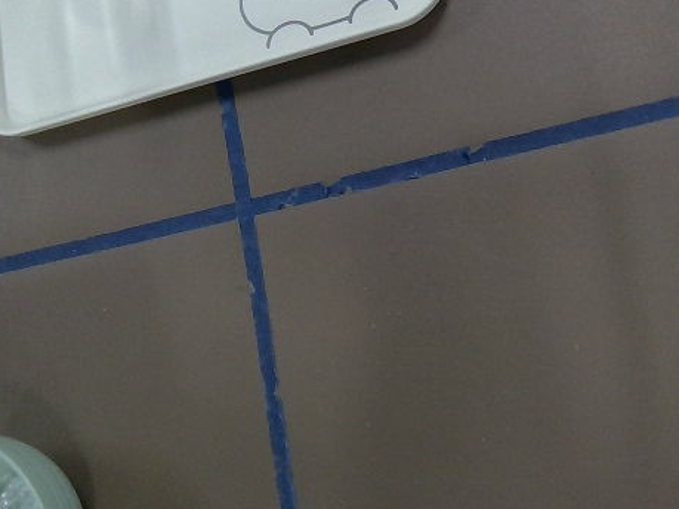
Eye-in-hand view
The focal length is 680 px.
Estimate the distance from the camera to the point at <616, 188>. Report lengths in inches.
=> ~12.9 inches
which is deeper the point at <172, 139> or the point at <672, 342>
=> the point at <172, 139>
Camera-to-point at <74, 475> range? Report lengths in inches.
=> ~16.5 inches
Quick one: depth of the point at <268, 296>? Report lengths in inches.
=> ~15.2 inches
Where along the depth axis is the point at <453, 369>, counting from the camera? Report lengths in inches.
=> ~13.8 inches
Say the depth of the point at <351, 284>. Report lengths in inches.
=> ~14.6 inches
